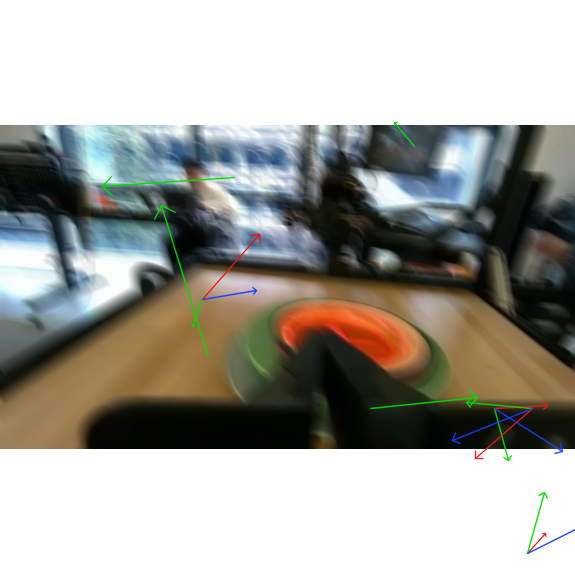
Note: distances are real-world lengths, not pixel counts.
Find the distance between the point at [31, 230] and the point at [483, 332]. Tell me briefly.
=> roughly 4.15m
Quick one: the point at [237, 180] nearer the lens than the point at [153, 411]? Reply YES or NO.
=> NO
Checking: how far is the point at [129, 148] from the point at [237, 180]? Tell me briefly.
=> ~1.14m
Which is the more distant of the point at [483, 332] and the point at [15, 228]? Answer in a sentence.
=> The point at [15, 228], it's more distant.
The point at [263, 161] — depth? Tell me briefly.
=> Roughly 2.82m from the viewpoint.
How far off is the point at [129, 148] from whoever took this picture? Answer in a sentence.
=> Its depth is about 2.91m.
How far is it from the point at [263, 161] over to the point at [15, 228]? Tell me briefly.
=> About 2.80m.
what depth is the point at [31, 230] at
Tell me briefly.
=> Close to 3.12m.
